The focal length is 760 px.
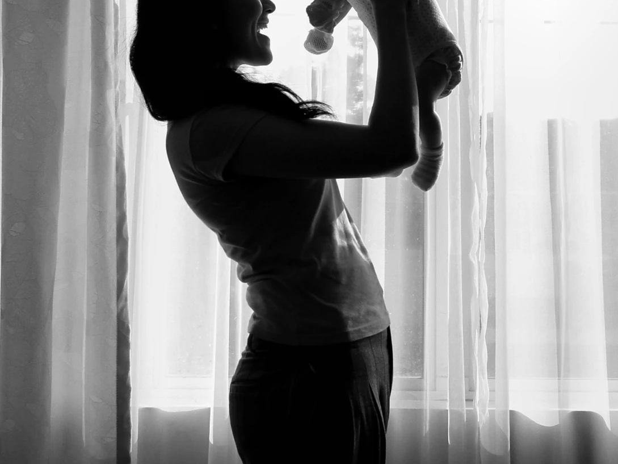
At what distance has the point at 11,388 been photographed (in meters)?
1.64

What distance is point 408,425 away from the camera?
5.84 feet

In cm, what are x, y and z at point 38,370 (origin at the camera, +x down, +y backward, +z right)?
(30, -165, -58)

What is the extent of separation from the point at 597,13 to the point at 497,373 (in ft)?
2.83

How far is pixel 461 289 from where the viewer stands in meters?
1.76

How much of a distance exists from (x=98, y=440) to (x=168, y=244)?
0.45 metres

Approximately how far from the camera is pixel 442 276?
1.77m

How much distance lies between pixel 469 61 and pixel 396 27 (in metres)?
0.77

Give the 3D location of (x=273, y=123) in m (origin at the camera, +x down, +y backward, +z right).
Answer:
(-0.14, -0.95, -0.04)

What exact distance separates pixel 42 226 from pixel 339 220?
0.82 m

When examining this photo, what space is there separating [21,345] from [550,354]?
1.18 meters

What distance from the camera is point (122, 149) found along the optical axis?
1626mm

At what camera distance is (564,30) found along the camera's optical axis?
177cm

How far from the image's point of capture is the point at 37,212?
1638 millimetres

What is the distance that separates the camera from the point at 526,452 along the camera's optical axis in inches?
71.1

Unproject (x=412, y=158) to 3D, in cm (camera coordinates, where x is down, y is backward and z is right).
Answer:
(-10, -97, 13)

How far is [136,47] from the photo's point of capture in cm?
106

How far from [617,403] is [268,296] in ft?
3.55
